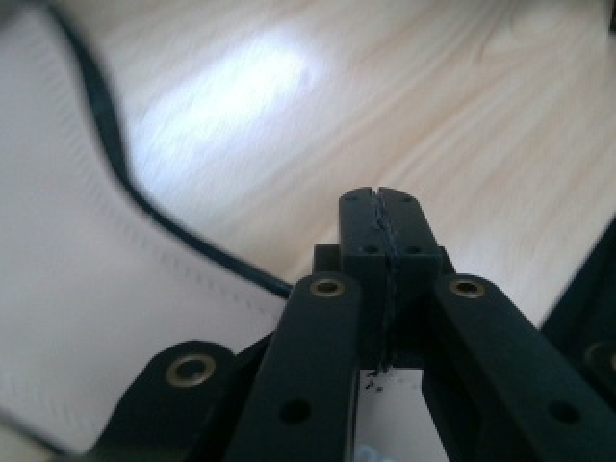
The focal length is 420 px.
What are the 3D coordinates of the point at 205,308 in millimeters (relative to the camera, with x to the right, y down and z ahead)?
(-31, 23, 129)

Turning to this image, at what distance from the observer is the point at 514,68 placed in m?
0.19

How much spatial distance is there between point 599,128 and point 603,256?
0.07m

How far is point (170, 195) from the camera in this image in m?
0.13

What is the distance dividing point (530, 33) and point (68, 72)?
19.6cm

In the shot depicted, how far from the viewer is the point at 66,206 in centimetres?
12.2

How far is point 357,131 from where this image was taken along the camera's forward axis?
6.08 inches

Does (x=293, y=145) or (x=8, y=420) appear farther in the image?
(x=293, y=145)

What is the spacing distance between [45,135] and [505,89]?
177mm

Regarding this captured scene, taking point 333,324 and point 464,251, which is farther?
point 464,251

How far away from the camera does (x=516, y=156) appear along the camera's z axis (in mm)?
178

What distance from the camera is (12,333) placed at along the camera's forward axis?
0.11m

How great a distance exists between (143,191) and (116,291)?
3.0 centimetres

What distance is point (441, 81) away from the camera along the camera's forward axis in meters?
0.17

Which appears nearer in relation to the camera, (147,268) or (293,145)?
(147,268)

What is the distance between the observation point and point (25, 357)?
0.373 feet

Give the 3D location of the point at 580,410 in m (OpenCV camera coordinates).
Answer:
(0.034, 0.022, 0.048)

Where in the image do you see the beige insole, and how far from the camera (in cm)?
(35, 239), 11.8 cm
